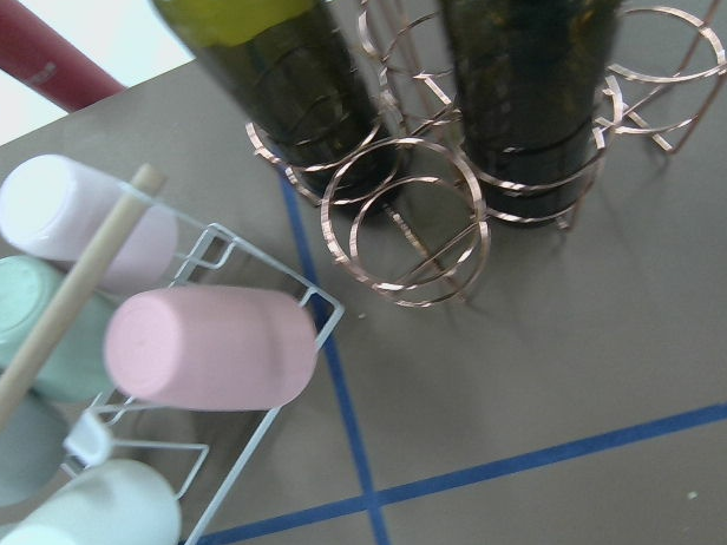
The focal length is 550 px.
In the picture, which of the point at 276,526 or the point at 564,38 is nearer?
the point at 564,38

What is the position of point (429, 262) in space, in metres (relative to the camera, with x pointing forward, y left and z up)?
(0.400, -0.048, 0.007)

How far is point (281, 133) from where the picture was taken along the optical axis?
30.5 cm

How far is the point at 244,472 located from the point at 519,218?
265 mm

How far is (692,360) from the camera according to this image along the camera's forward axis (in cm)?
34.7

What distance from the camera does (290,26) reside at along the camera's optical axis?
248 millimetres

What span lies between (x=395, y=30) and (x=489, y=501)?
0.36m

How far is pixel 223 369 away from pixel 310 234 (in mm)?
173

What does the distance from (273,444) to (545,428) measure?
192 millimetres

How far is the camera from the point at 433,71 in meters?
0.43

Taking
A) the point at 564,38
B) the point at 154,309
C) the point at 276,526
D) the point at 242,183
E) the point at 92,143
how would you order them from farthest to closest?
the point at 92,143
the point at 242,183
the point at 276,526
the point at 154,309
the point at 564,38

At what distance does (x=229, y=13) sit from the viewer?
23.2 cm

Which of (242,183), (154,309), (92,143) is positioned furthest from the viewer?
(92,143)

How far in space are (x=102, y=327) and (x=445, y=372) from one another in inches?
8.92

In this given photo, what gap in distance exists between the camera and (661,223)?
1.209ft

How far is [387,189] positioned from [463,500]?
0.704 ft

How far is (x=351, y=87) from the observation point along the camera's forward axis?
0.30m

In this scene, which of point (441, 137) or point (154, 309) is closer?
point (154, 309)

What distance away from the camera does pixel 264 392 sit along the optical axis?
0.31 meters

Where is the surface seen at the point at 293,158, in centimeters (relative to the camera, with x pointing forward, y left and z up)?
(32.6, 4.2, 6.8)

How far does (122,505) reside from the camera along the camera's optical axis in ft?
0.96

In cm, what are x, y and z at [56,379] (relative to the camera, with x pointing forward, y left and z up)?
(32.9, 18.5, -6.4)

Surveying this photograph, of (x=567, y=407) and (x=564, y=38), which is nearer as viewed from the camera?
(x=564, y=38)
